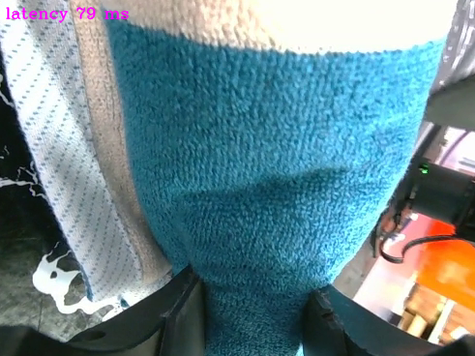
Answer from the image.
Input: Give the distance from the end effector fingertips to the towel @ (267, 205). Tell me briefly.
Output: Distance from the fingertips to the towel @ (267, 205): 0.059 m.
